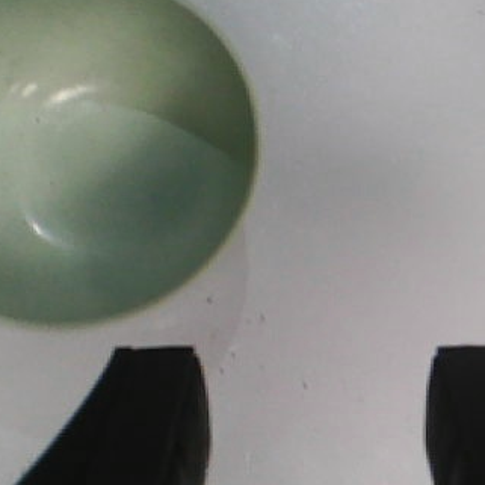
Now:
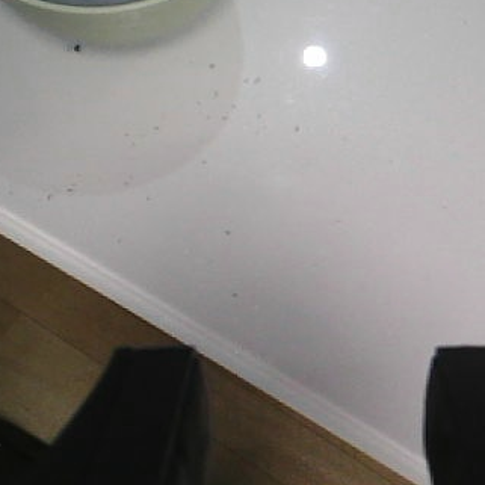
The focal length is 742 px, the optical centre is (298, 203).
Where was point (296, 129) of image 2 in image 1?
[303, 393]
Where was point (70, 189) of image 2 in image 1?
hidden
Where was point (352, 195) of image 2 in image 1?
[363, 481]
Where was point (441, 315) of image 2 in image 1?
out of view
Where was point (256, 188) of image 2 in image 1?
[255, 471]
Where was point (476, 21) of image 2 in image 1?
out of view
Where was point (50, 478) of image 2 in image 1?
on the gripper
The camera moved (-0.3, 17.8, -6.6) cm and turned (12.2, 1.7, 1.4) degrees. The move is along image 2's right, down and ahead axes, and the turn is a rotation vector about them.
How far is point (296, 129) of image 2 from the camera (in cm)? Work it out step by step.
In image 1: (303, 393)
Lens distortion: small
Corrected for the turn = (303, 393) rotated by (-12.2, -1.7, -1.4) degrees = (287, 574)
Disparity in y = 574 - 129 = 445 px
Pixels from centre = 574 - 203 = 371 px
Depth = (focal length × move down - pixels from centre × move ahead) / disparity = (742 × 17.8 - 371 × (-6.6)) / 445 = (13207.6 - (-2448.6)) / 445 = 15656.2 / 445 = 35.2 cm
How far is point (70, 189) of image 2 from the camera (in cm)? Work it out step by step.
In image 1: hidden, so can't triangulate
Depth by eye ≈ 33.3 cm
